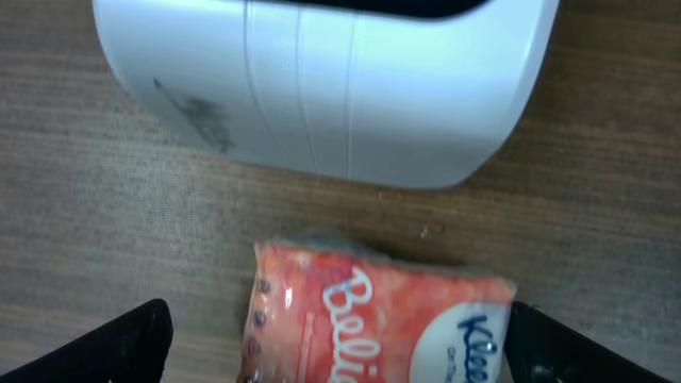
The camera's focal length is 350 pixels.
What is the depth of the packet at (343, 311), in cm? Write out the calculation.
Physical size ~ 6.8 cm
Edge pixels: (249, 311), (509, 311)
Apparent size = 509 - 249 = 260 px
Distance from the camera = focal length * physical size / apparent size = 350 * 6.8 / 260 = 9.2 cm
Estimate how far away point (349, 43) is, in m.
0.063
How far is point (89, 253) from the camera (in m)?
0.127
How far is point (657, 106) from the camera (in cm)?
12.1
